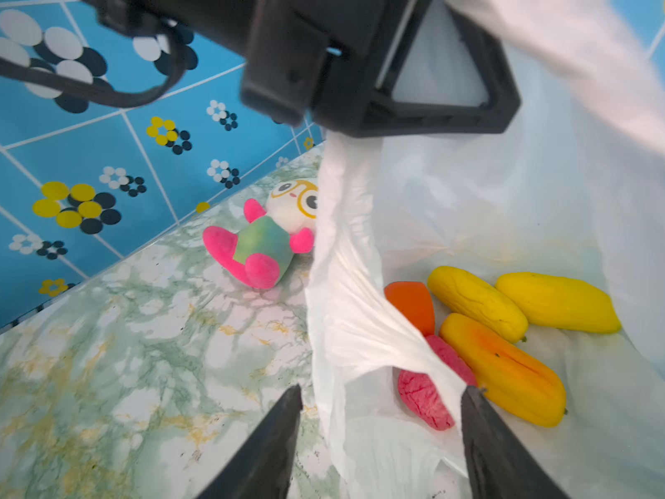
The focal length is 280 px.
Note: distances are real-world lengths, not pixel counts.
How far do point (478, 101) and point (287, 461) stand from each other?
137mm

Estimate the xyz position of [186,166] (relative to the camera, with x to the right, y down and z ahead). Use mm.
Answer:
(-282, -157, 607)

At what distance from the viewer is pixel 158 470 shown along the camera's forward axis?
11.94 inches

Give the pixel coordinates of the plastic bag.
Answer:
[498, 194]

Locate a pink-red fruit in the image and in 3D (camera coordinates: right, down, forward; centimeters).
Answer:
(422, 397), at (8.0, 12.2, 23.7)

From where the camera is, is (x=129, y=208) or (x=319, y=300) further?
(x=129, y=208)

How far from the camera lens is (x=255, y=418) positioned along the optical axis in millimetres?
310

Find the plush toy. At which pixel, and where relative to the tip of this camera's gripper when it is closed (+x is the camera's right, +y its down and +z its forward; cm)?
[261,250], offset (-10.6, -4.7, 29.8)

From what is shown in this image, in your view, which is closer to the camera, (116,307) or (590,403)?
(590,403)

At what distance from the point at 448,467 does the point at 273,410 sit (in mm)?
244

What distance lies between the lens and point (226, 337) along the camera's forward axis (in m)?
0.383

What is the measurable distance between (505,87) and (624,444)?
0.316 metres

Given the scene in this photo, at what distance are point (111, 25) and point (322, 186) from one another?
0.072 metres

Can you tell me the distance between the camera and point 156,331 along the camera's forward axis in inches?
16.38

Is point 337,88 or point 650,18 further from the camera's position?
point 650,18

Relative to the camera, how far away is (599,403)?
0.233 metres

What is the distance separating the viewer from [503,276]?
309 mm

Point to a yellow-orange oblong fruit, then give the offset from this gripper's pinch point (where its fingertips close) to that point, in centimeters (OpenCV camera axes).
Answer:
(504, 371), offset (14.3, 5.8, 14.2)

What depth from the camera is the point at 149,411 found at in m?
0.345

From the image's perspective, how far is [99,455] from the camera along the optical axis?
327 mm

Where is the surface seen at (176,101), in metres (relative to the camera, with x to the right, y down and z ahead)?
(-0.274, -0.251, 0.551)
